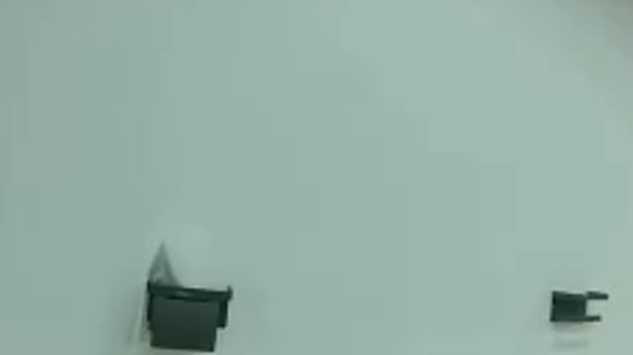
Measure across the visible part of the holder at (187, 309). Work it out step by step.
Actual size ≈ 16.6 cm
Edge pixels: (147, 312), (227, 323)
Size in the image = √((227 - 147)² + (323 - 312)²) = 81 px
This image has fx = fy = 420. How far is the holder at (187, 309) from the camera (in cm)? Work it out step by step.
Depth = focal length × actual size / size in the image = 420 × 16.6 / 81 = 86.1 cm
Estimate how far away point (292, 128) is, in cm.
105.0
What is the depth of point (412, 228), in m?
1.12
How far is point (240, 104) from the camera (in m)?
1.01
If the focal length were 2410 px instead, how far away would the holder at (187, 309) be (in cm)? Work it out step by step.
Depth = focal length × actual size / size in the image = 2410 × 16.6 / 81 = 493.9 cm
